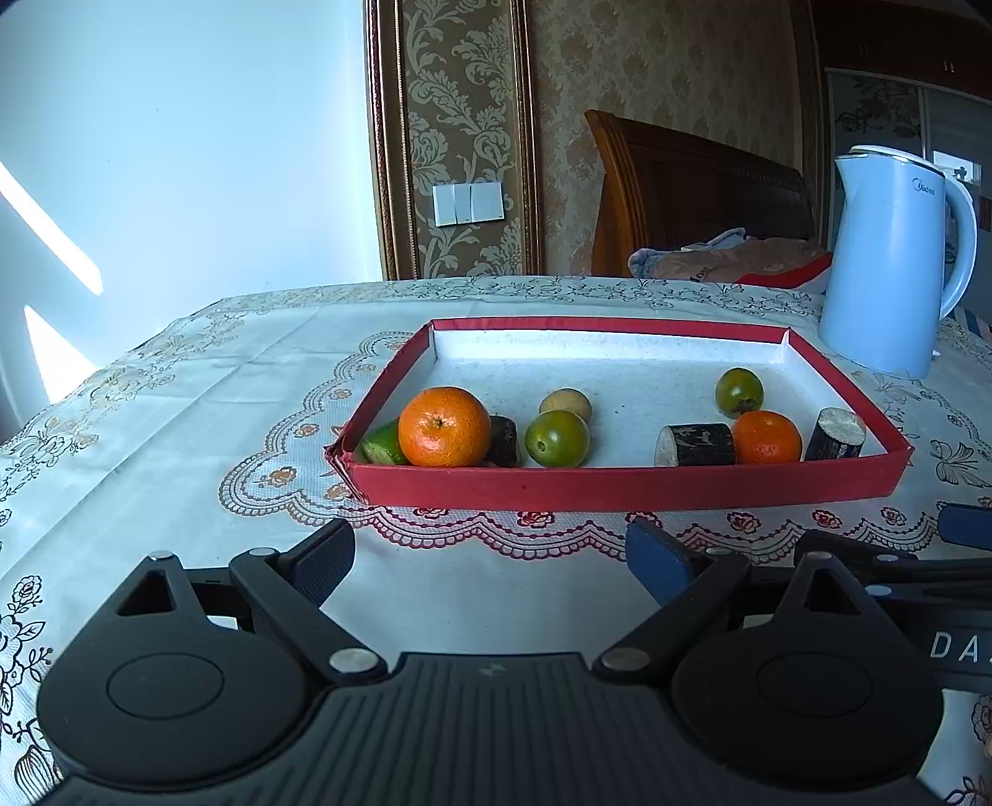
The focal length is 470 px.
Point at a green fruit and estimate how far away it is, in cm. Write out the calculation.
Position in the image: (556, 440)
Edges: (524, 438), (589, 438)
Apparent size = 589 - 524 = 65 px
Actual size ~ 3.4 cm
Distance from the camera = focal length * actual size / apparent size = 470 * 3.4 / 65 = 24.6 cm
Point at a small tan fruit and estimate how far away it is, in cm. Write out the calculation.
Position in the image: (573, 401)
Edges: (544, 398), (591, 407)
Apparent size = sqrt((591 - 544)**2 + (407 - 398)**2) = 48 px
Actual size ~ 2.8 cm
Distance from the camera = focal length * actual size / apparent size = 470 * 2.8 / 48 = 27.4 cm
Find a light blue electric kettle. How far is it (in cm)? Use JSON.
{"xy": [869, 295], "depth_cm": 34.0}
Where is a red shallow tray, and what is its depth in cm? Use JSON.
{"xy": [866, 477], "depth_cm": 19.0}
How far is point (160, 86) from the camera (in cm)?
54.2
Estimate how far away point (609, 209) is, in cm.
116.4
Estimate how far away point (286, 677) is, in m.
0.053
